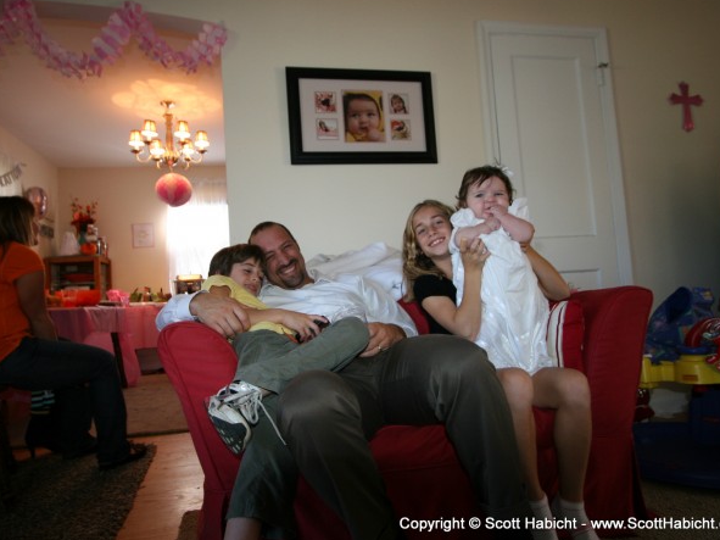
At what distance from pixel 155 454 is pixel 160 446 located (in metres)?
0.15

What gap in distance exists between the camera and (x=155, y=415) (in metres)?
3.51

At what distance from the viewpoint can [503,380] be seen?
1.39 metres

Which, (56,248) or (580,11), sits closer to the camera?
(580,11)

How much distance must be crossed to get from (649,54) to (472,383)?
118 inches

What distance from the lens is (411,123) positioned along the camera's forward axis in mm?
2795

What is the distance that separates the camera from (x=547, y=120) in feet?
9.80

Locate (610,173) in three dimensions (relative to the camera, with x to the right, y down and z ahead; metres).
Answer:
(1.50, -0.58, 3.05)

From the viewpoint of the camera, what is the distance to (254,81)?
262 cm

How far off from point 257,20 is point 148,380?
4073 mm

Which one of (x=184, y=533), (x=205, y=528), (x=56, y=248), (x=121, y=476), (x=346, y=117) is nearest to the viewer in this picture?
(x=205, y=528)

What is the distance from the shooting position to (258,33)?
2644 millimetres

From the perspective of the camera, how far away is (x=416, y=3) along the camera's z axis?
2.87 m

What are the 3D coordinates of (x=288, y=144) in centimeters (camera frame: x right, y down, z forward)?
(-38, -67, 263)

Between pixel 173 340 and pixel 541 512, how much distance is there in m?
1.05

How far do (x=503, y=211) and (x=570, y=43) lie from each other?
1973 millimetres

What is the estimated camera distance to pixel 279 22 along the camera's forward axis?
105 inches

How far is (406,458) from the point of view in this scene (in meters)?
1.33

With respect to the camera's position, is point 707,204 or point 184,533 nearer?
point 184,533

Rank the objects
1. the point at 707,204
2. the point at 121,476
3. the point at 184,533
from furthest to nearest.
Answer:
the point at 707,204 > the point at 121,476 > the point at 184,533

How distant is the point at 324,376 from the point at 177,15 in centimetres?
226

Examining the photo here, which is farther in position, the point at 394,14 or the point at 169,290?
the point at 169,290

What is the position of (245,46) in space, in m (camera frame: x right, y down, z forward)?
(-0.61, -1.19, 2.63)
